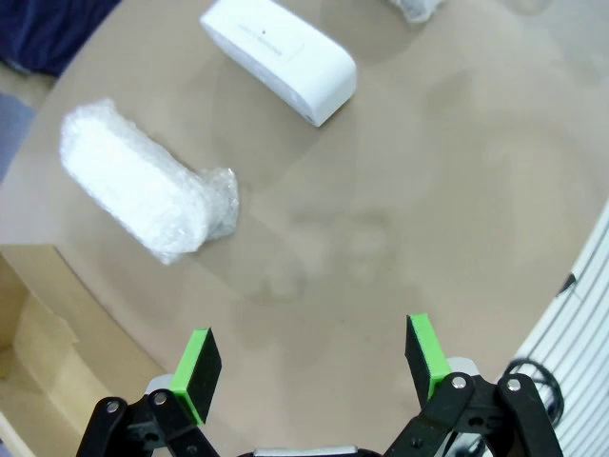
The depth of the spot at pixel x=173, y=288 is 30.7 cm.
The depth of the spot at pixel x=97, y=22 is 40.8 cm.
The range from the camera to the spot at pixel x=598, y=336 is 37.8 cm.
